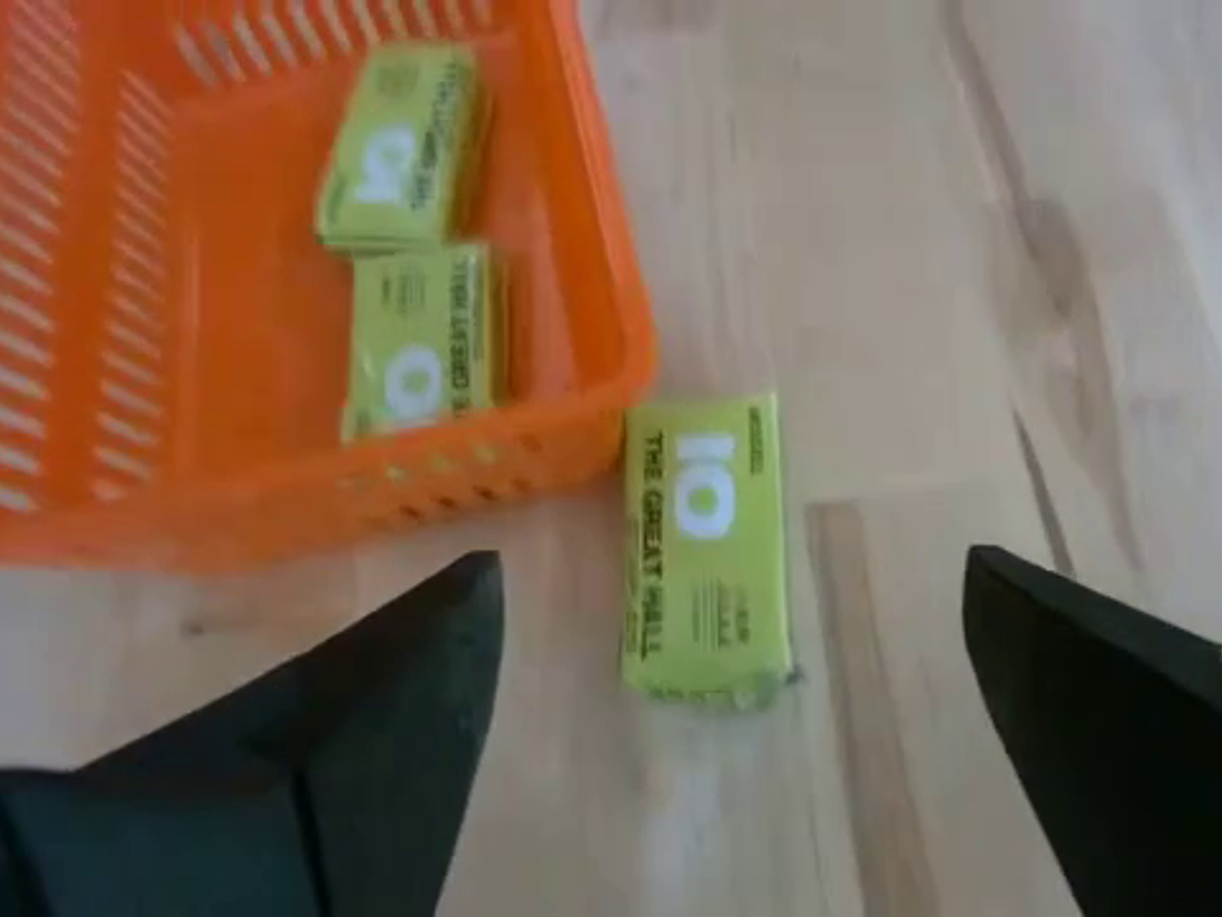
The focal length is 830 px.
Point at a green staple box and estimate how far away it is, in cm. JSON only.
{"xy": [706, 620], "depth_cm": 13.8}
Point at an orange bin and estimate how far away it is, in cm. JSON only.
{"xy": [110, 304], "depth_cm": 16.7}
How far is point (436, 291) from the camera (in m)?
0.165
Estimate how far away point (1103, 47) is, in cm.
19.6
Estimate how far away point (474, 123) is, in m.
0.190
